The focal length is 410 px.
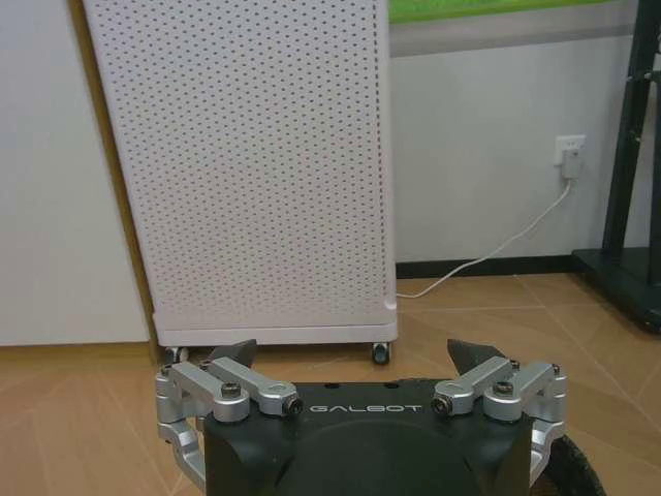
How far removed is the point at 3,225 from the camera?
867 mm

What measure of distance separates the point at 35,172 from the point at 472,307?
110.3cm

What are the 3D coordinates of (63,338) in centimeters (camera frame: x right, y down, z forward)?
(-63.7, 19.9, 95.4)

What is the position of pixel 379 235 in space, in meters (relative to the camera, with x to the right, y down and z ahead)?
(0.095, -0.039, 0.828)

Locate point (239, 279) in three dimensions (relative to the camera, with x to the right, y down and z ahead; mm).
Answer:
(-203, 55, 882)

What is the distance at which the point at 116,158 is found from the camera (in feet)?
2.704

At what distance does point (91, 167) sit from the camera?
816 mm

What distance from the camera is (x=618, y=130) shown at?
118.2cm

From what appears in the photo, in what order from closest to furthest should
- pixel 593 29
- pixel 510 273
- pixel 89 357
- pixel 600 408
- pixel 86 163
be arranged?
pixel 600 408
pixel 86 163
pixel 89 357
pixel 593 29
pixel 510 273

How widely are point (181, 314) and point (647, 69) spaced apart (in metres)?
1.280

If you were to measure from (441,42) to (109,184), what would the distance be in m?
0.939

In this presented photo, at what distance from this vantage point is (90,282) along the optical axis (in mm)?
901

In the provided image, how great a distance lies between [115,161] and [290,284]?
1.438 feet

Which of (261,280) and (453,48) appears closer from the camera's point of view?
(261,280)

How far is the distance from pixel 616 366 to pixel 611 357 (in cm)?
3.6

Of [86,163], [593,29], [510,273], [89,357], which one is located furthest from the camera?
[510,273]

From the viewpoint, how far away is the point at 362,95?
0.743m

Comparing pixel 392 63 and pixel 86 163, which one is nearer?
pixel 86 163

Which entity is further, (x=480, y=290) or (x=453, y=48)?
(x=480, y=290)

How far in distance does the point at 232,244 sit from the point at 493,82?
2.875 ft

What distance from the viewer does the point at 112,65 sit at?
2.482 ft

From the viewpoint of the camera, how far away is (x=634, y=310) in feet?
3.127

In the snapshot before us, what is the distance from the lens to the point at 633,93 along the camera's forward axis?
103.5cm
